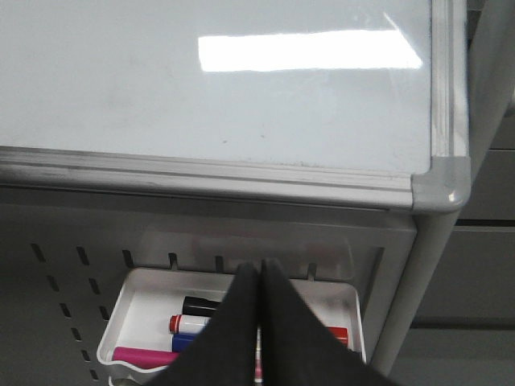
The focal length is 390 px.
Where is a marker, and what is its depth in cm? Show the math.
Location: (143, 358)
Edge pixels: (143, 368), (145, 349)
Span in pixels = sqrt((145 - 143)**2 + (368 - 349)**2) = 19 px
Actual span ~ 1.4 cm
Distance from the camera = focal length * actual span / span in pixels = 390 * 1.4 / 19 = 28.7 cm
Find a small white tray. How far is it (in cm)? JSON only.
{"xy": [153, 293], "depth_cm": 34.7}
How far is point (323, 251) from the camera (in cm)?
32.0
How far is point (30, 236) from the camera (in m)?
0.32
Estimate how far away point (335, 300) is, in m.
0.35
